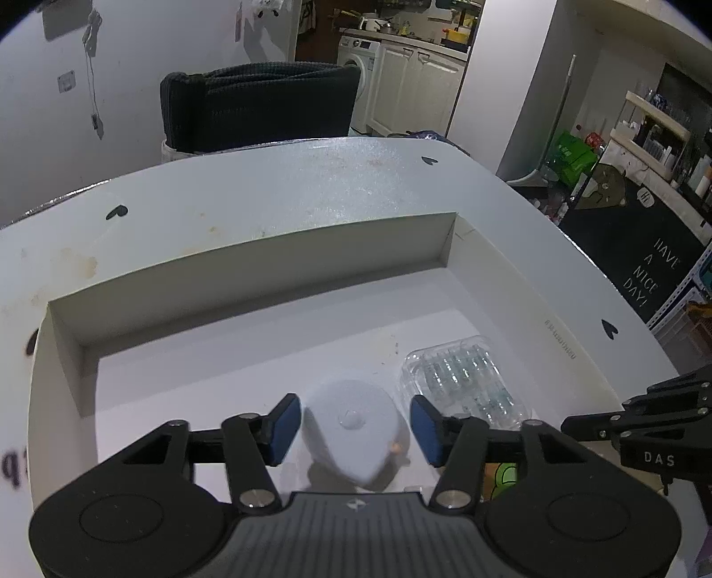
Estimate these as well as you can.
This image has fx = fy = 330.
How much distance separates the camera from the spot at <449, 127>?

61.8 inches

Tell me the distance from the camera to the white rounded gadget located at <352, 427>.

6.4 inches

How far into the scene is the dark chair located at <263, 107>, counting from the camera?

18.5 inches

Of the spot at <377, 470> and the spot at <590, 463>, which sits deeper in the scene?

the spot at <377, 470>

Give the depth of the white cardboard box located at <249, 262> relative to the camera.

8.0 inches

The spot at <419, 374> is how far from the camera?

7.7 inches

